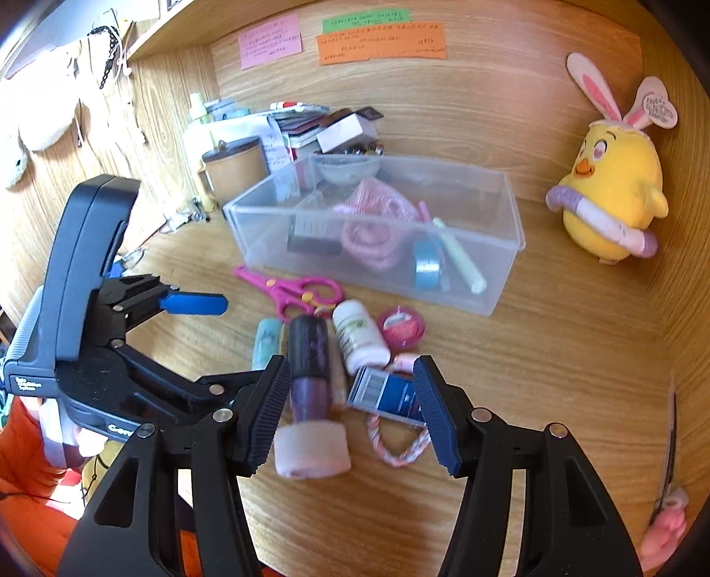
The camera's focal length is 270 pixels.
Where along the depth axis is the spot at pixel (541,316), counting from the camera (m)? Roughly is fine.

0.20 m.

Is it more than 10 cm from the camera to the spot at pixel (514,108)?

Yes.

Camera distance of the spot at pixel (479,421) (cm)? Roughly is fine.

7 cm.

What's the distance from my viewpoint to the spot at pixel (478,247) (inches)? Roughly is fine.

7 in.

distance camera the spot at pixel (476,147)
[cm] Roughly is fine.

34 cm.

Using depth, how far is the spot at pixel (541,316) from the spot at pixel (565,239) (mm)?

166 mm.

